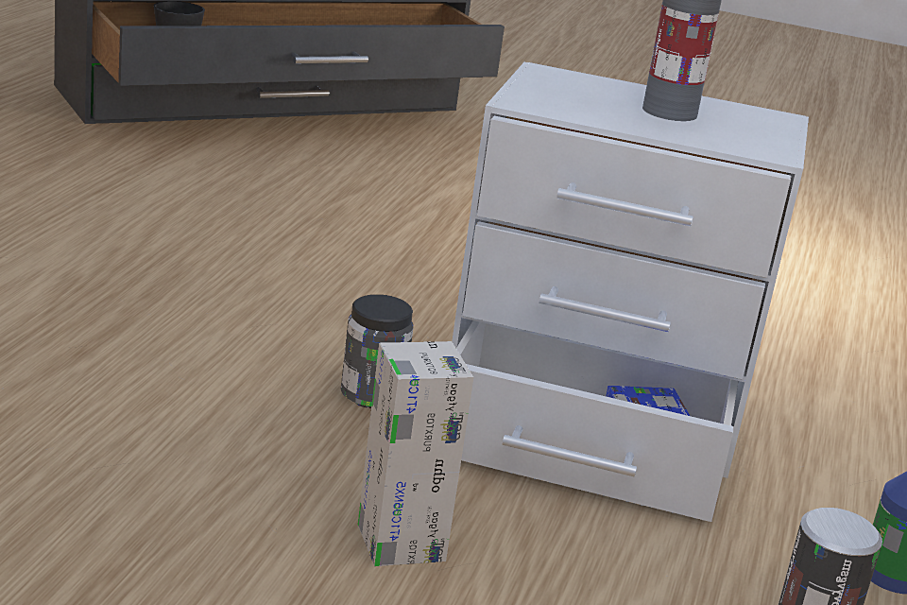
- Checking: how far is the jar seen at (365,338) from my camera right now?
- 1.58 m
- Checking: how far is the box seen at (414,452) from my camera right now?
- 1.30 m
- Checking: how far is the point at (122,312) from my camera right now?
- 1.76 m
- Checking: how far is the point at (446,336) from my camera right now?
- 1.81 m
